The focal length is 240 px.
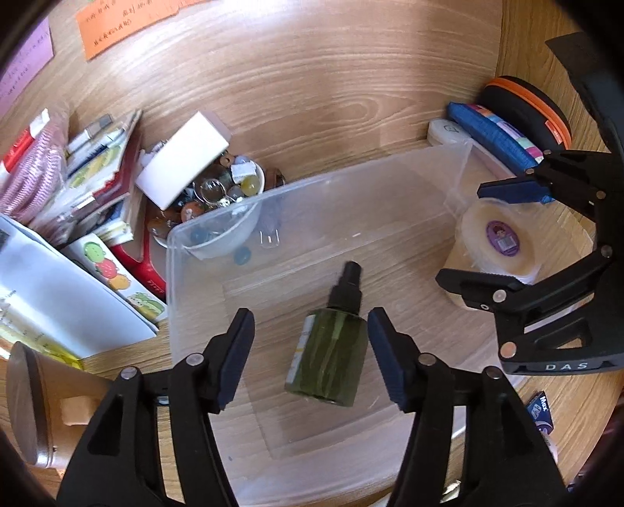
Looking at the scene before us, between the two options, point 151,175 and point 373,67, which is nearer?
point 151,175

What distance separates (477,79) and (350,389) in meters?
0.435

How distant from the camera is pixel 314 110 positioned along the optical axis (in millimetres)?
220

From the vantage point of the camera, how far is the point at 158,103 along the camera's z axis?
0.149 meters

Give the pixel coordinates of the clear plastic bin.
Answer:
(312, 187)

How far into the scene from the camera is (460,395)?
0.192ft

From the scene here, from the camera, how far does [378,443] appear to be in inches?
4.59

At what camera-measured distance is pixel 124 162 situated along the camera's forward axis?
0.120m

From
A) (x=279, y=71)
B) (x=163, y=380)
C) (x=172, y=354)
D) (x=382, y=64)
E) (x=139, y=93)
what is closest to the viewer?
(x=163, y=380)

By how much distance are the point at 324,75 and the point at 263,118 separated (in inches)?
3.01

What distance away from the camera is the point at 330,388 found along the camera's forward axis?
110 millimetres

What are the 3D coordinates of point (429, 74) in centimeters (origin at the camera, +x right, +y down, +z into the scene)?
(15.2, -23.0, 21.7)

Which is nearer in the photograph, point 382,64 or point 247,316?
point 247,316

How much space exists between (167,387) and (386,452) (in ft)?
0.460

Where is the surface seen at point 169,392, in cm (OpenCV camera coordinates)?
(-4.4, 4.3, 5.5)

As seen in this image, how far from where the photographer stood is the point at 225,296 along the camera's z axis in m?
0.190

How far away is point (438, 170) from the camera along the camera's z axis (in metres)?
0.179

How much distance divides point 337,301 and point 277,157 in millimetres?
177

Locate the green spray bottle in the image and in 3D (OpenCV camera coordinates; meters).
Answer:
(330,353), at (0.010, 0.054, 0.120)
